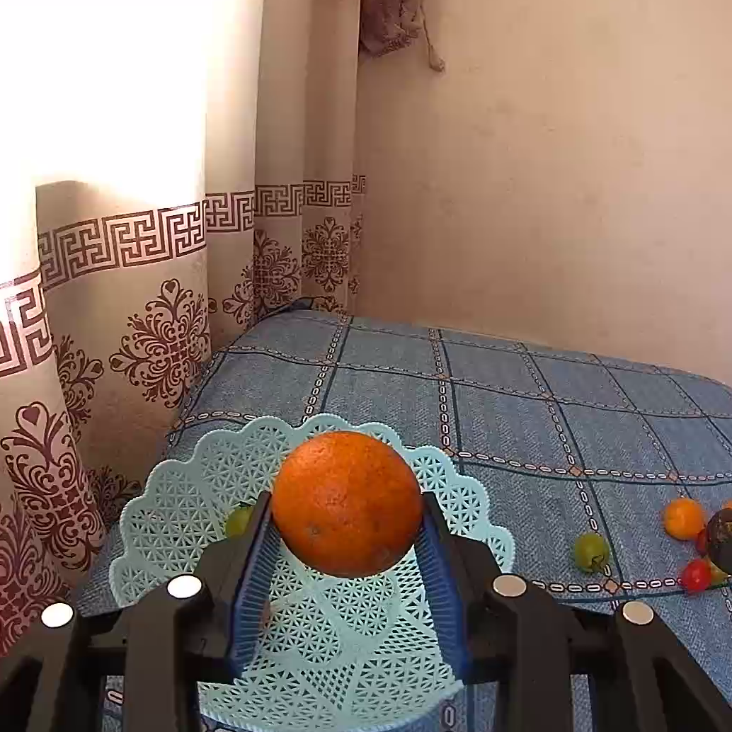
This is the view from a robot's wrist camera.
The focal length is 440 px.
1. how wide the large orange at (346, 505) is?
about 3.7 centimetres
2. What's the z-distance of the green tomato at (590, 550) from the camera?
about 26.2 centimetres
3. How far into the scene is the large orange at (346, 505), counting from the camera?
about 9.7 centimetres
4. Not the pixel distance, the real one: how far is the green tomato at (590, 550) from the blue cloth at (574, 444)?
about 15.7 centimetres
